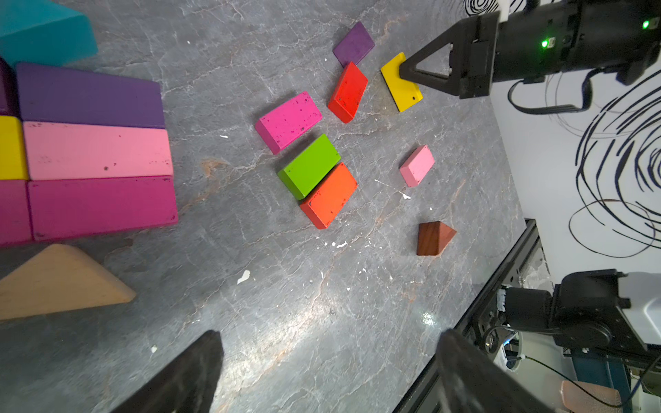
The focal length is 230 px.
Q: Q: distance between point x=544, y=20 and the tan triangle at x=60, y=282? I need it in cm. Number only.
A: 38.0
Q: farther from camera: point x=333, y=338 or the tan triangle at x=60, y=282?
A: point x=333, y=338
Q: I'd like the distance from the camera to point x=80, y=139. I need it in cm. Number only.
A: 12.6
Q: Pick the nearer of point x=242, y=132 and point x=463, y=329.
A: point x=242, y=132
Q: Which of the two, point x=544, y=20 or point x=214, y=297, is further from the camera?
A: point x=544, y=20
